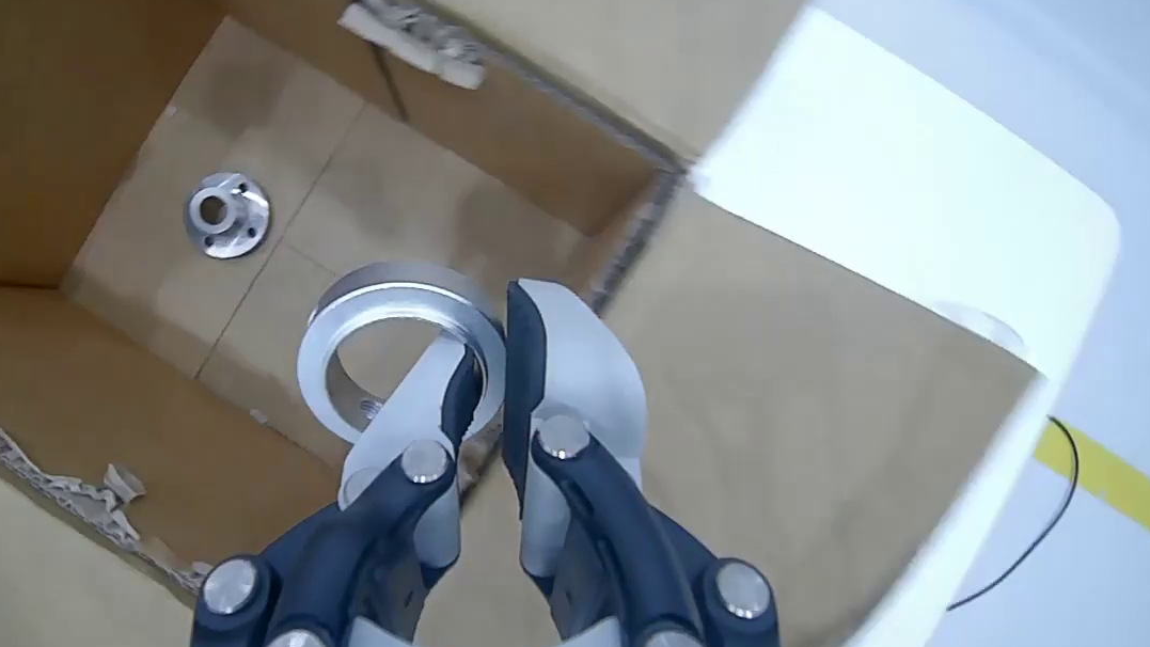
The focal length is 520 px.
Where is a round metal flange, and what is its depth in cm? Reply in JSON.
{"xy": [226, 214], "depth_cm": 33.4}
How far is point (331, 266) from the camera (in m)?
0.34
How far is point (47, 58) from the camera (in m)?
0.25
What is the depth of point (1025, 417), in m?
0.35
